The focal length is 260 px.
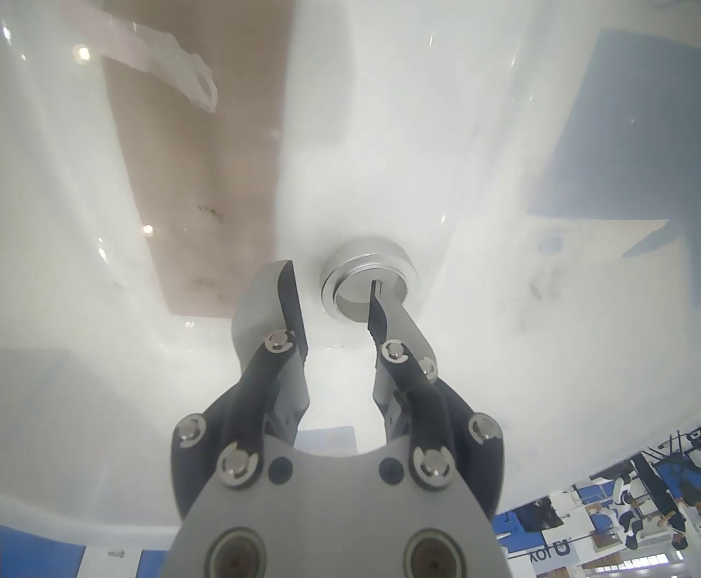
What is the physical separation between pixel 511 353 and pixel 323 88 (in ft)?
0.72

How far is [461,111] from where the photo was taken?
96 mm

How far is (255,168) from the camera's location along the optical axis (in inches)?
4.13

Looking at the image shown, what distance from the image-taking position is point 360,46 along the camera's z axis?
82mm

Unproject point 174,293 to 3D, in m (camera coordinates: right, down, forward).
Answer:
(-0.092, 0.002, 0.143)

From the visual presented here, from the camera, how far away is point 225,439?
2.61 inches

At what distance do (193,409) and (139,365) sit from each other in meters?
0.07

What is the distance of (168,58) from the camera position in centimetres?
8.0

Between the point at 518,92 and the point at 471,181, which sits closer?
the point at 518,92

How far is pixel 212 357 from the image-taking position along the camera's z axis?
0.18 m

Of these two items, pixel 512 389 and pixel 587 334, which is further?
pixel 512 389

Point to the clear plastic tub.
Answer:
(84, 53)

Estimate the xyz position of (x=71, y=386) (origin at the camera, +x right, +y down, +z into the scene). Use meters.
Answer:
(-0.217, 0.079, 0.196)

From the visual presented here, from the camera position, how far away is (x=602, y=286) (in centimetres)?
16.1

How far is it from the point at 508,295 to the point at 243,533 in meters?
0.17

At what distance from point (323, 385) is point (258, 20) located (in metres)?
0.21

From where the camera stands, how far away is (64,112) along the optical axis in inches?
3.36

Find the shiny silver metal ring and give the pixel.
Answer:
[384, 256]

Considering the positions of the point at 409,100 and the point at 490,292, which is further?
the point at 490,292
